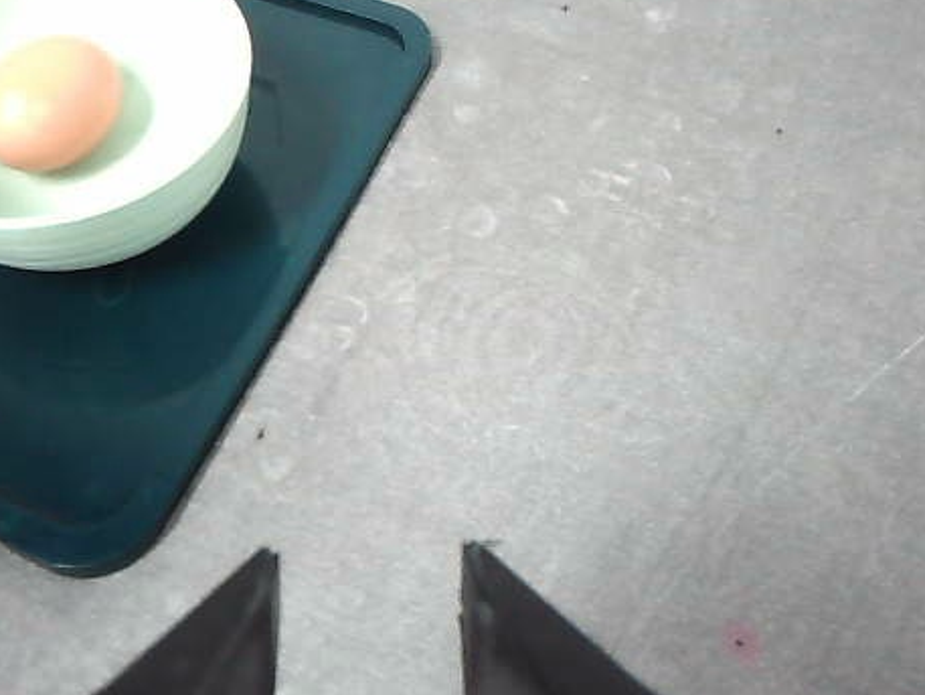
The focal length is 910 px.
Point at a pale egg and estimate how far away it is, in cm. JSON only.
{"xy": [51, 96], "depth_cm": 32.2}
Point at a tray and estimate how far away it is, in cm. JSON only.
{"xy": [47, 410], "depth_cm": 30.3}
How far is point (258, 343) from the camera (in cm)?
31.2
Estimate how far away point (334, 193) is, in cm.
34.4
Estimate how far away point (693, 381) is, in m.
0.309
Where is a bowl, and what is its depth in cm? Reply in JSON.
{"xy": [173, 29], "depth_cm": 33.7}
